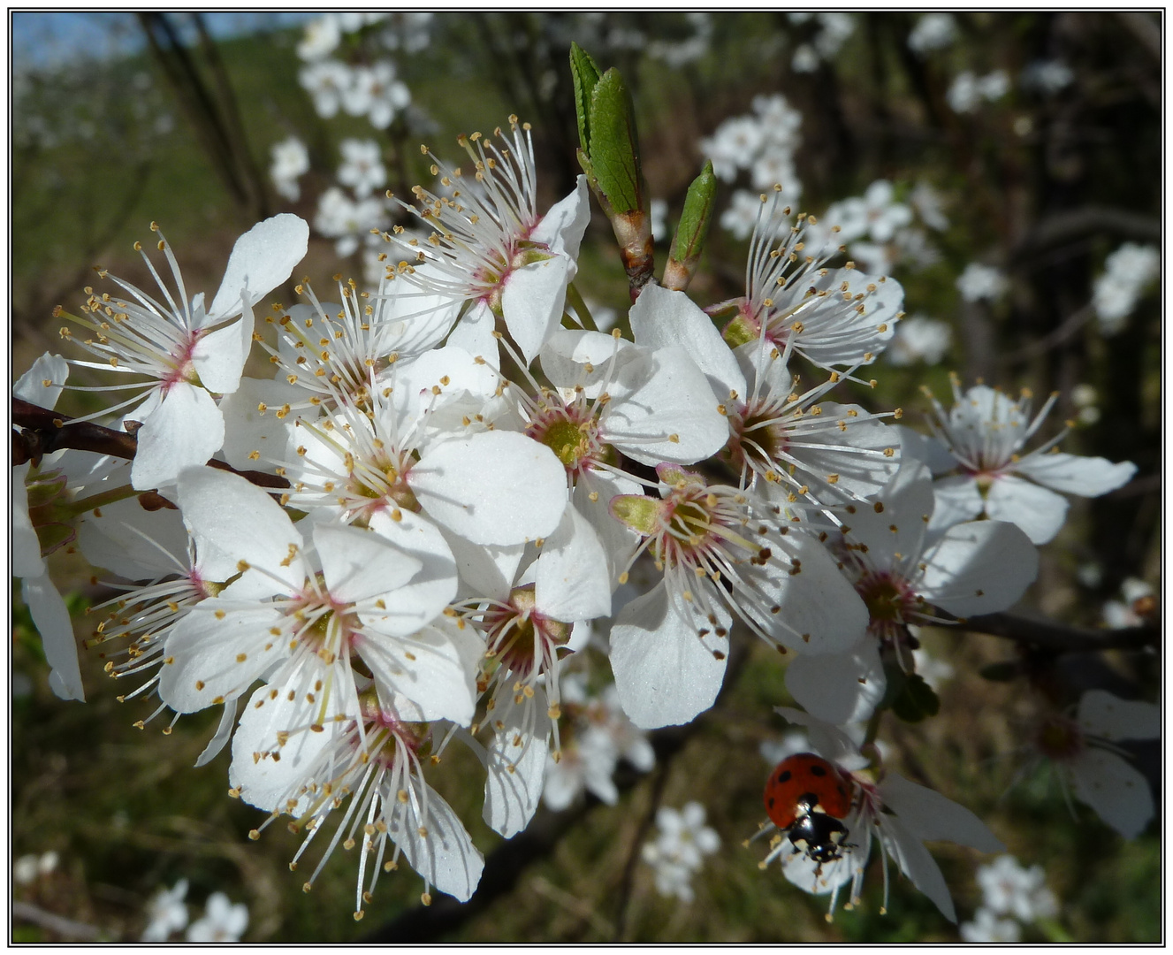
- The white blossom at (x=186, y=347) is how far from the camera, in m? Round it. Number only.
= 0.07
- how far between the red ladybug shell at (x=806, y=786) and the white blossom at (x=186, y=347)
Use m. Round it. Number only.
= 0.05
